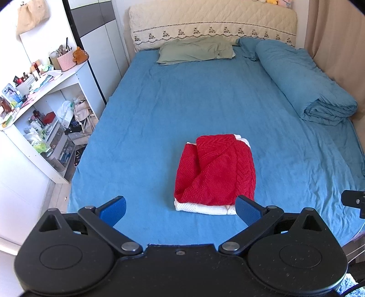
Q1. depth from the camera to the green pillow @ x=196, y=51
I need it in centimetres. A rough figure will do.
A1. Around 122 cm.

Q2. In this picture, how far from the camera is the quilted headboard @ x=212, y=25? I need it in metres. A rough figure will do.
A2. It's about 1.27 m away.

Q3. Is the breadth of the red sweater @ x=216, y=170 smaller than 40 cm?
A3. Yes

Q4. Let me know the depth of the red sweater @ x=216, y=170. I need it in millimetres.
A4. 556 mm, roughly.

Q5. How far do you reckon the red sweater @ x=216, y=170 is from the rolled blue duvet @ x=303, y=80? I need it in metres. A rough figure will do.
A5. Estimated: 0.77 m.

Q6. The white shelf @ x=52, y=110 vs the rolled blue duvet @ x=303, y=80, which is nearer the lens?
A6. The rolled blue duvet.

